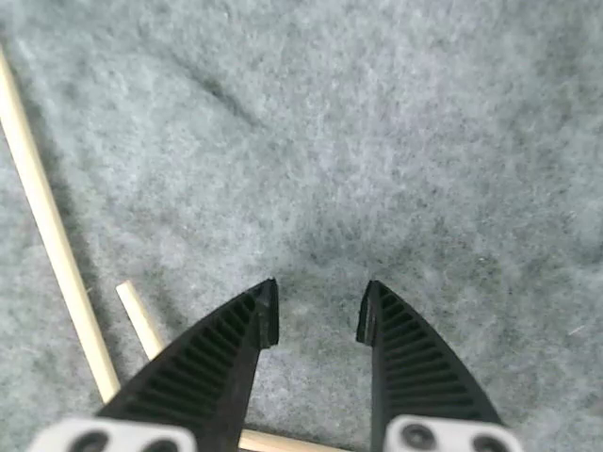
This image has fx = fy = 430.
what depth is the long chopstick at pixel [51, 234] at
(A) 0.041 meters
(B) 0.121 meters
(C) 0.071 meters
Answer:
B
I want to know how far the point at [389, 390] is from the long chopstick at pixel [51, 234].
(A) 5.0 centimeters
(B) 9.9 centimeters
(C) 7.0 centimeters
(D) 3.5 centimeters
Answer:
B
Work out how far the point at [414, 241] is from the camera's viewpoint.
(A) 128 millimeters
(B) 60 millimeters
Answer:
A
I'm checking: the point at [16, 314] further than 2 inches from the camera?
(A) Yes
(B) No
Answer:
A
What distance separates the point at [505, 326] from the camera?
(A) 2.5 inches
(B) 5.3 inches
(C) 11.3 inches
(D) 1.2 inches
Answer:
B
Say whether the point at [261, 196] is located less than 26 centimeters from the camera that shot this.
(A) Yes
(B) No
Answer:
A
